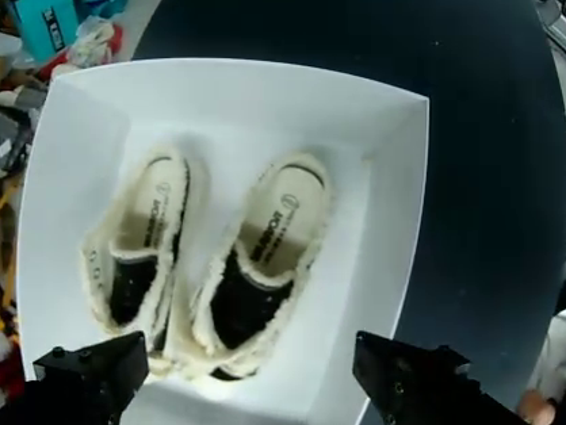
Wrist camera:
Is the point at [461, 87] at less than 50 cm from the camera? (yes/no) yes
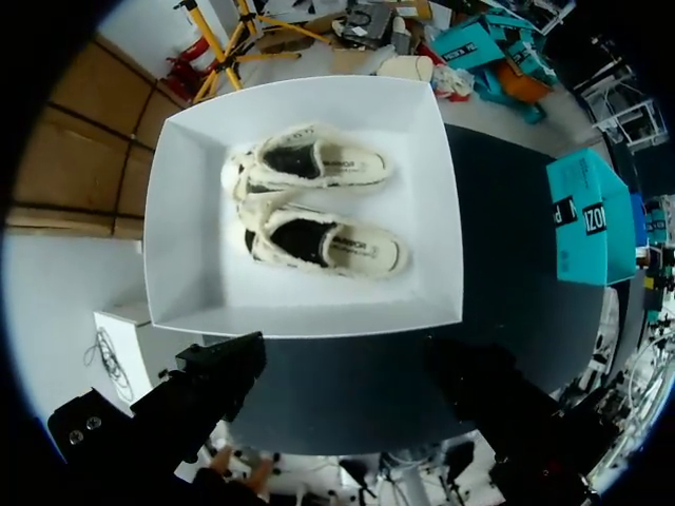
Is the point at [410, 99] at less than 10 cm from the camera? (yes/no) no
